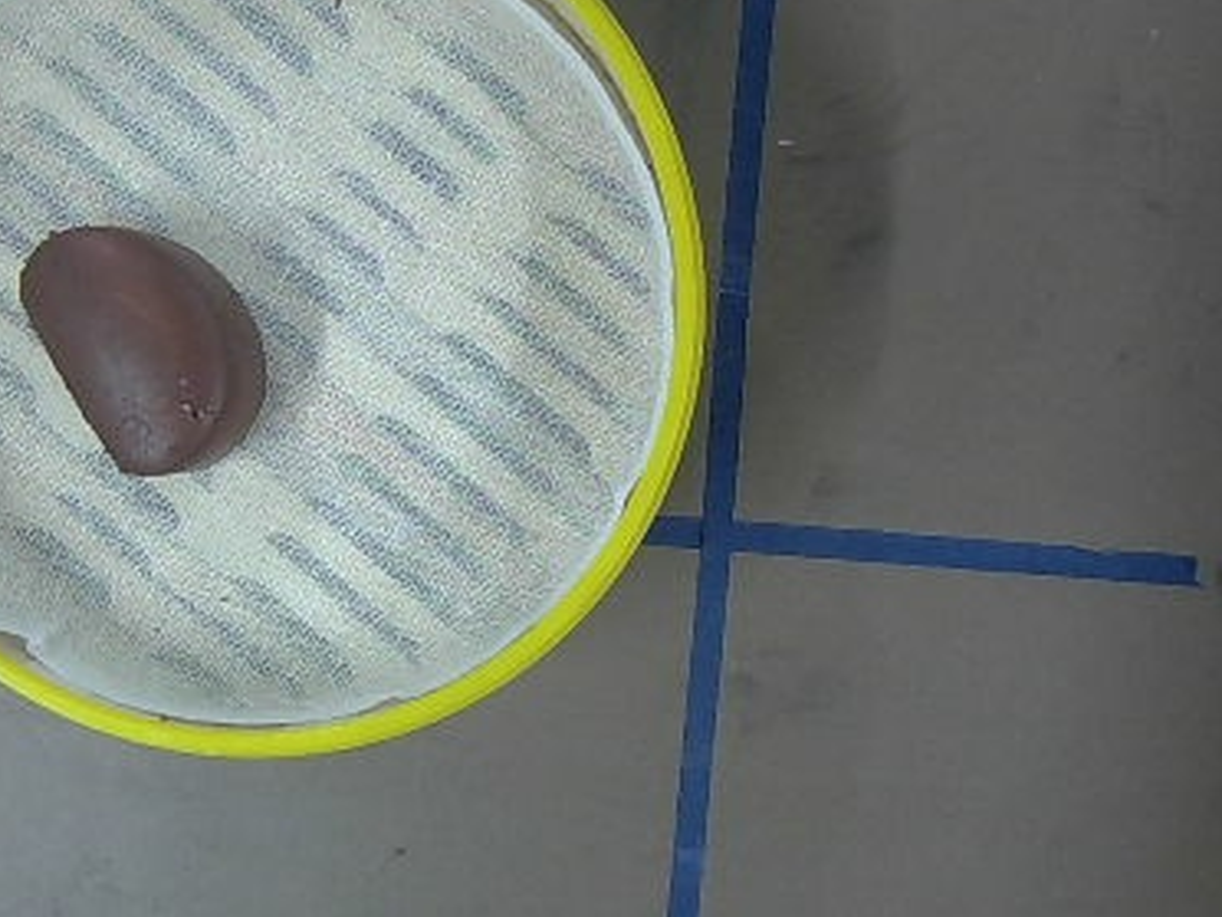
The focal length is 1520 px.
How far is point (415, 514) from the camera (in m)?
0.404
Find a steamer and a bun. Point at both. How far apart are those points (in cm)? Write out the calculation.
Steamer: pixel (399, 504), depth ≈ 40.4 cm
Bun: pixel (146, 346), depth ≈ 35.8 cm
Difference across the image ≈ 6.5 cm
Depth difference = 40.4 - 35.8 = 4.6 cm
Total distance = √(difference across the image² + depth difference²) = √(6.5² + 4.6²) = 8.0 cm
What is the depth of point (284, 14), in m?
0.388
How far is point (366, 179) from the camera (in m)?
0.392
